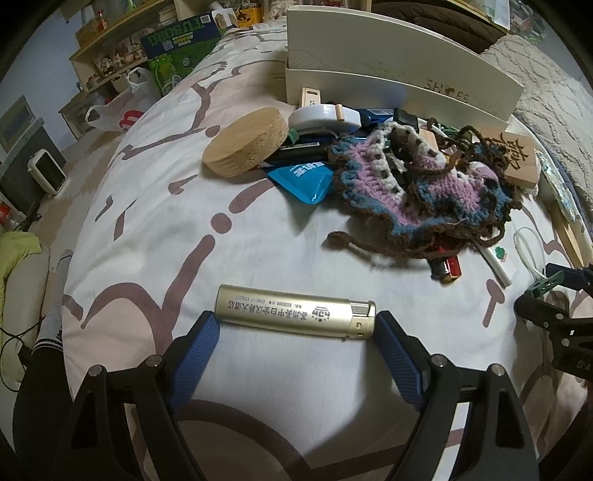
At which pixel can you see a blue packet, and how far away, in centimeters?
(304, 181), 13.6 centimeters

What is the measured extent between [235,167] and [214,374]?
122mm

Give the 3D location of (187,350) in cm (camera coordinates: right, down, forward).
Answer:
(-4.2, 3.8, 7.6)

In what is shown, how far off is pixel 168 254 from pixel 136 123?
27.7cm

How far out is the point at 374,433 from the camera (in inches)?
3.16

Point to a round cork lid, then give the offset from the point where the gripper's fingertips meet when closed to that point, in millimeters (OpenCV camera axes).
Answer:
[247, 143], offset (-29, -104, -3)

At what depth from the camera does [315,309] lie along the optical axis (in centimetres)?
10.6

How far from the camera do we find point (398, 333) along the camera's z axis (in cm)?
8.7

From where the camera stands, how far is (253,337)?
4.16 inches

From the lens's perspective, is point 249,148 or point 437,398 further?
point 249,148

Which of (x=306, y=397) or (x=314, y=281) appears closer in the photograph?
(x=306, y=397)

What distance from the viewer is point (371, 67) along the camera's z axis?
0.534ft

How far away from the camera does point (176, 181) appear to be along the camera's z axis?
0.150 metres

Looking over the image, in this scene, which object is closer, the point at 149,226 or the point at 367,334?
the point at 367,334

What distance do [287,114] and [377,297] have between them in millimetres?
189

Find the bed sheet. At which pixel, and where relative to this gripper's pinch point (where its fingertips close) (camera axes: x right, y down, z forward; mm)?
[156,207], offset (-99, -68, 9)

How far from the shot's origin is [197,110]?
0.205 metres

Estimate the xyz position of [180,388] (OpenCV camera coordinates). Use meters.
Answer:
(-0.040, 0.048, 0.063)

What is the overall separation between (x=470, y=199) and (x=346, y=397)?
13.2cm

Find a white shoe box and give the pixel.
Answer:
(400, 70)

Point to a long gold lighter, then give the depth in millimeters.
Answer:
[295, 313], 105 millimeters

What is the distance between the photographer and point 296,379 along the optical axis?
9.6 centimetres
